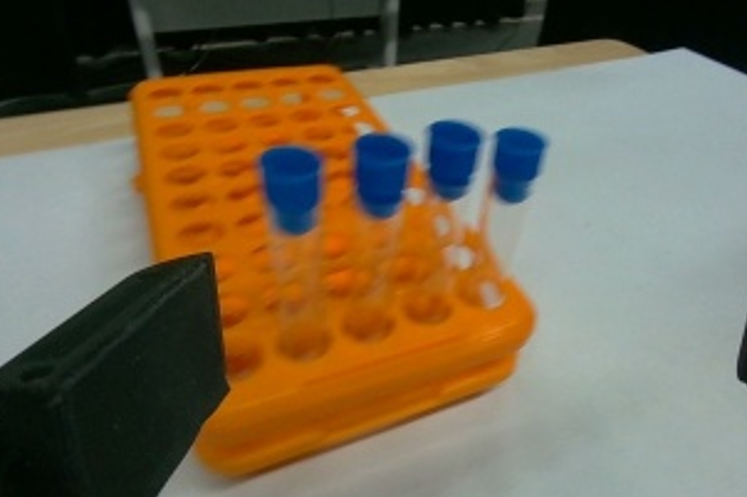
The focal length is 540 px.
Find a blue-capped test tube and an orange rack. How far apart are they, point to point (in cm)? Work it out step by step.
Blue-capped test tube: at (290, 164), depth ~ 13.2 cm
Orange rack: at (300, 406), depth ~ 16.4 cm
Difference across the image ~ 6.9 cm
Depth difference = 16.4 - 13.2 = 3.2 cm
Distance = sqrt(difference across the image**2 + depth difference**2) = sqrt(6.9**2 + 3.2**2) = 7.6 cm
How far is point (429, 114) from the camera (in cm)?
41.8
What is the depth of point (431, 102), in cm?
43.7
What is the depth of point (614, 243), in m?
0.316
